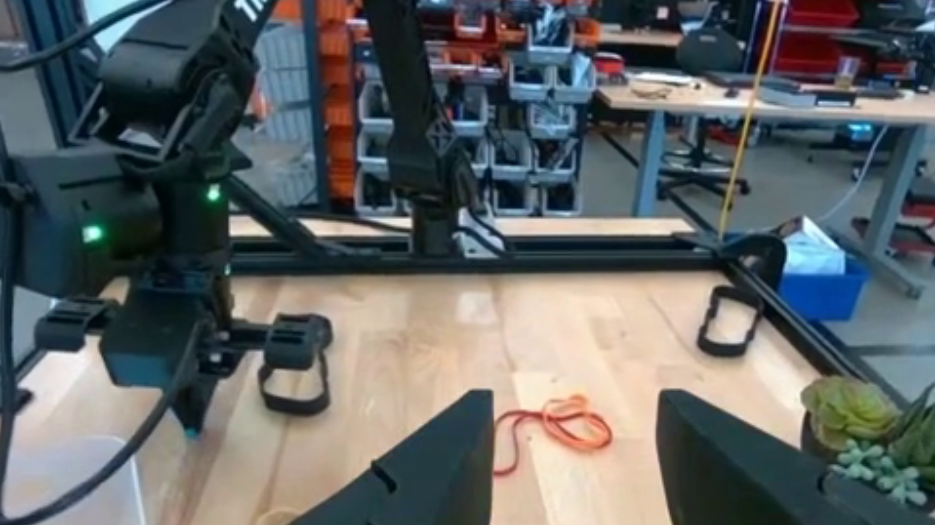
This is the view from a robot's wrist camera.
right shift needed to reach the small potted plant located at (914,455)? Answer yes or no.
yes
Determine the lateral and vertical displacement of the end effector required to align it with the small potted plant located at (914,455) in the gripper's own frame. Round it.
right by 24 cm, down by 17 cm
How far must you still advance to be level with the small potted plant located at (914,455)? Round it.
23 cm
